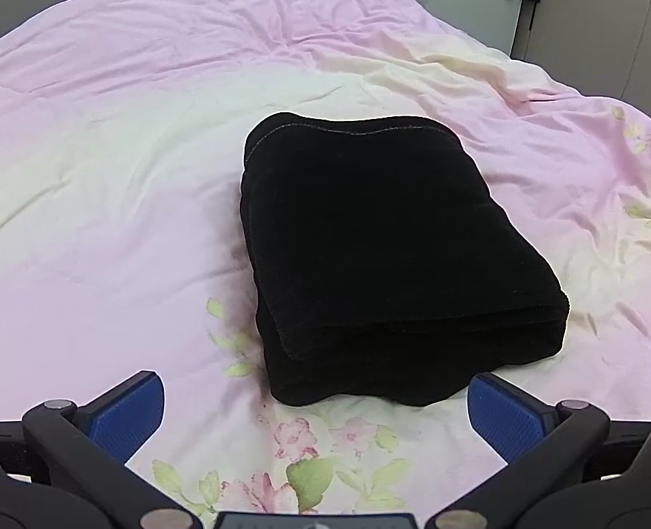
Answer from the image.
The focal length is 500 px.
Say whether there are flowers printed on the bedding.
Yes, the bedding has flowers printed on it.
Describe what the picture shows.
A folded black cloth item lies on pastel bedding, with the two fingers of a gripper in the foreground.
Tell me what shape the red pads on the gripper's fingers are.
The pads are blue, not red.
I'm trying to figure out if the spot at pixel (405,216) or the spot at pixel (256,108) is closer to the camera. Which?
the spot at pixel (405,216)
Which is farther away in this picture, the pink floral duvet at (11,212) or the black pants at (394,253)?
The pink floral duvet is deeper.
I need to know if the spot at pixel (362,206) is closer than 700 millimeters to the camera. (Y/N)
Y.
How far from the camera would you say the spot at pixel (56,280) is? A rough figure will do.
Maybe 421 millimeters.
